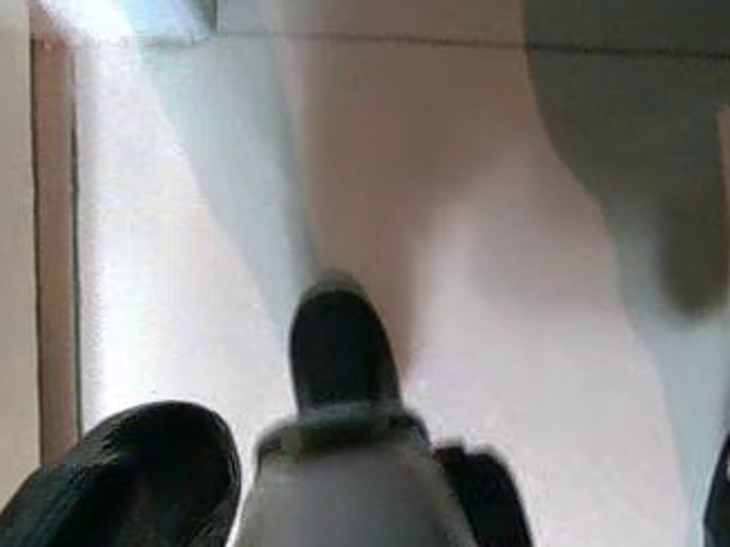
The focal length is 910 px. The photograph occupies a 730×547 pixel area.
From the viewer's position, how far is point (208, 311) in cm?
59.9

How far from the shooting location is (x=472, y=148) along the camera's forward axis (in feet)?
1.97

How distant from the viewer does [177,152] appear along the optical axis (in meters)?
0.59

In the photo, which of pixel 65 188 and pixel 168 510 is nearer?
pixel 168 510

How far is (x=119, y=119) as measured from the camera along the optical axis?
1.943ft

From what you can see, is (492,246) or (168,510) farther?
(492,246)

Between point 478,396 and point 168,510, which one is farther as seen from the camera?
point 478,396

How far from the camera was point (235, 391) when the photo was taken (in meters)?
0.60

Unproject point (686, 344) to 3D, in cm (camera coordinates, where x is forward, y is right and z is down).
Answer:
(61.0, 22.2, 4.9)

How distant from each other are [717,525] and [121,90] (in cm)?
47.0

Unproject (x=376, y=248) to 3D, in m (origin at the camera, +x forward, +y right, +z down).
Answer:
(0.603, 0.008, -0.015)

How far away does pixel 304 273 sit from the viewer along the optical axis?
1.973 ft

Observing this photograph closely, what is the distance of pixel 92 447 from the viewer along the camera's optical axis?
86mm

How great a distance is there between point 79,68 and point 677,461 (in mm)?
469

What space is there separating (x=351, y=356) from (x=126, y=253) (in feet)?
0.51

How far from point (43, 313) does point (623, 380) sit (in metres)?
0.38

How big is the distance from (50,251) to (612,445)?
38.9 cm

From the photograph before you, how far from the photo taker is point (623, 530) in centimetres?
61.2

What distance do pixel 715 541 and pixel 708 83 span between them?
1.000ft

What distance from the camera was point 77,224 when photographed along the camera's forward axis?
23.29 inches

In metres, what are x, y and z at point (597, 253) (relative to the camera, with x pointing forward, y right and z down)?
(0.607, 0.157, -0.014)
